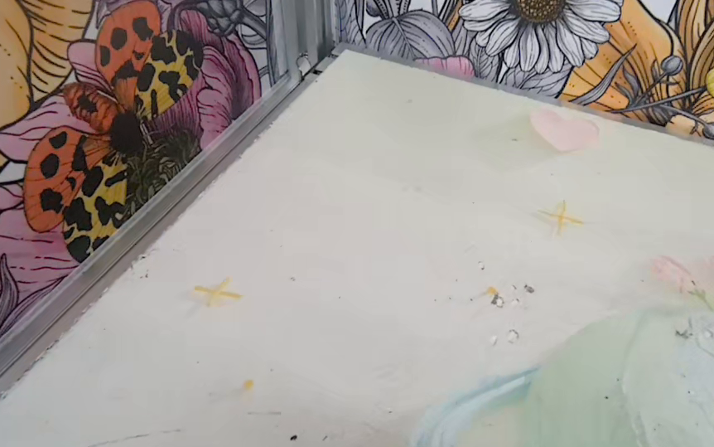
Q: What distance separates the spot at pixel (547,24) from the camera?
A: around 430 millimeters
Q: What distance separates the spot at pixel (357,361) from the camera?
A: around 262 millimeters
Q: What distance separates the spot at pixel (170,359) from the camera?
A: around 268 millimeters
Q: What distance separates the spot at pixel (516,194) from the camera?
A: around 344 millimeters
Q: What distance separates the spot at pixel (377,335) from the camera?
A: around 272 millimeters
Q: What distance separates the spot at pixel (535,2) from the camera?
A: around 425 millimeters
